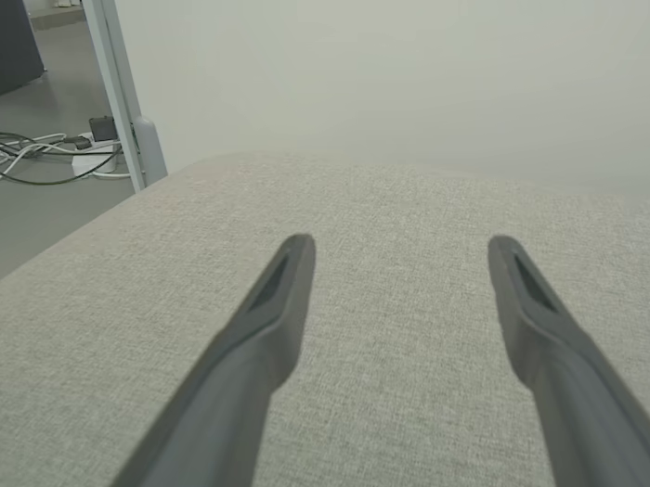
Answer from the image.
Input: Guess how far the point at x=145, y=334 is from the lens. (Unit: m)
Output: Approximately 0.263 m.
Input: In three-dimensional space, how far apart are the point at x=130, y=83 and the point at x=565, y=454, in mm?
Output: Around 1020 mm, point to point.
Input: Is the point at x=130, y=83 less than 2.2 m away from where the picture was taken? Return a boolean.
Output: true
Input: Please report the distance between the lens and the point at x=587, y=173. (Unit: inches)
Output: Around 25.2 in.
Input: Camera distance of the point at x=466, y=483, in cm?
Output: Close to 17.2 cm.
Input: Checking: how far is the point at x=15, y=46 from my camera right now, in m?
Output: The camera is 1.810 m from the point at x=15, y=46.
